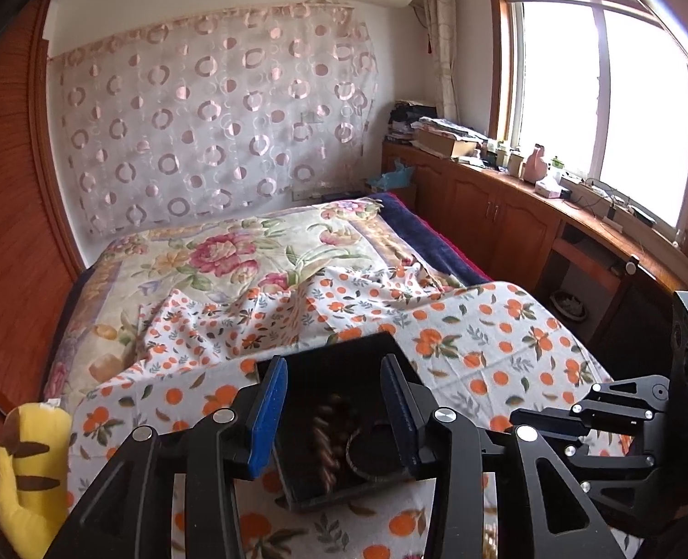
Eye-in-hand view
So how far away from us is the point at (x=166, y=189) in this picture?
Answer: 62.2 in
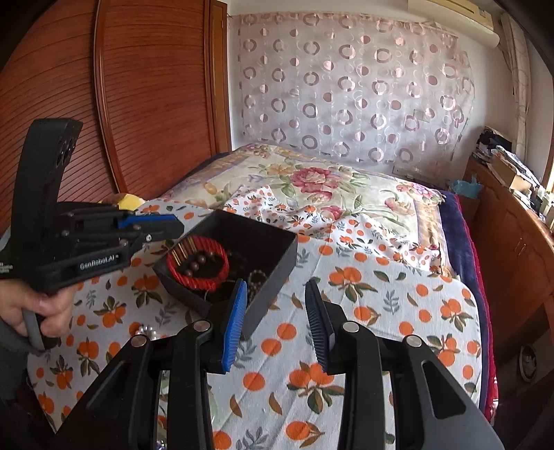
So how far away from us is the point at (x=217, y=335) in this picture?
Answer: 3.0 in
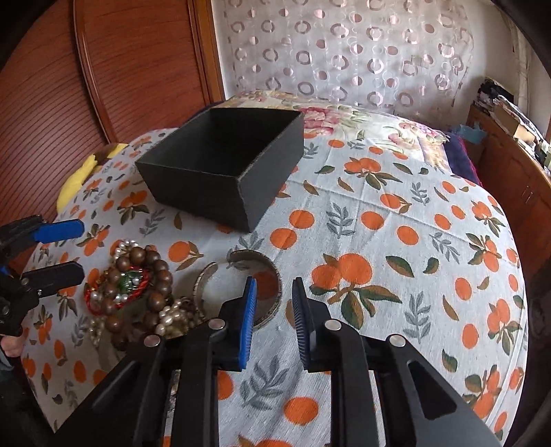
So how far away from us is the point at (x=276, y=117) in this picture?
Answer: 8.0 in
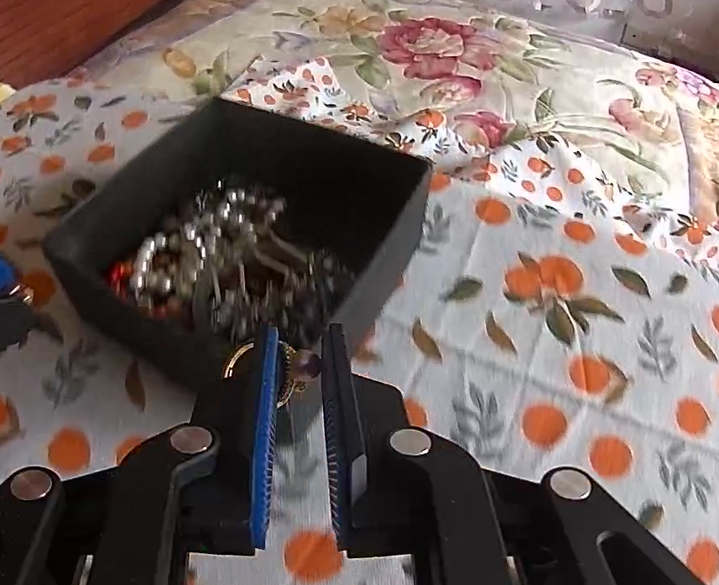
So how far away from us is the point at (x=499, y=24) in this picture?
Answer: 43.2 in
